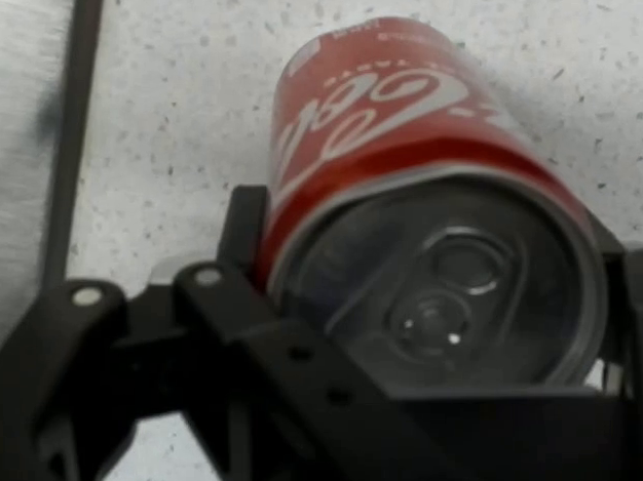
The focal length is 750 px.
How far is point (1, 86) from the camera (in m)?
0.210
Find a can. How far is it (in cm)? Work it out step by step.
Position in the image: (429, 255)
Endpoints: (269, 216), (571, 193)
Size in the image = sqrt((571 - 269)^2 + (216 - 193)^2) = 303 px
Physical size: about 5.1 cm
Distance = focal length * physical size / size in the image = 750 * 5.1 / 303 = 12.6 cm
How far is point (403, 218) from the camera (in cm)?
12.7
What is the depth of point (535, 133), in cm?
22.2
